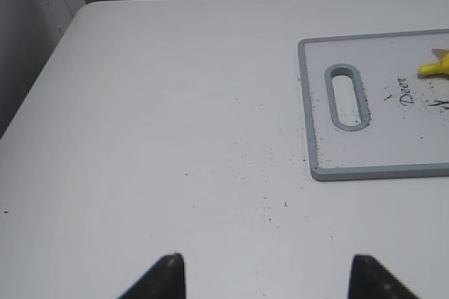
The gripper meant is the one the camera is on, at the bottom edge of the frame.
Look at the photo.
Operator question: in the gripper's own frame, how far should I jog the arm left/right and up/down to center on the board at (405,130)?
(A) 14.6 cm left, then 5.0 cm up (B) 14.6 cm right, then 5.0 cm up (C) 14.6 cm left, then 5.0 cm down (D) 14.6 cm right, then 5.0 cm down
D
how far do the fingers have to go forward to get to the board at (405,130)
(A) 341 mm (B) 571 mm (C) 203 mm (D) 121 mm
A
